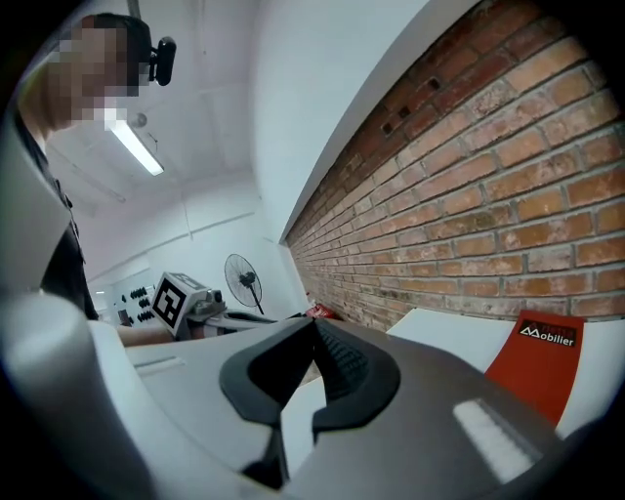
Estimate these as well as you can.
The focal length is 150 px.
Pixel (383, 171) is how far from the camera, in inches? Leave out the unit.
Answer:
17.8
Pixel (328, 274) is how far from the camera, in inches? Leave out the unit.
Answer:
49.1
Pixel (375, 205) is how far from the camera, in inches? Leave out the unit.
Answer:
21.4
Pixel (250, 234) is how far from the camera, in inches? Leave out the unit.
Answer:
100.5
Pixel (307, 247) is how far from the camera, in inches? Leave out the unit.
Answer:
61.3
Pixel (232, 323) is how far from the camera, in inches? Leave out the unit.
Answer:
6.7
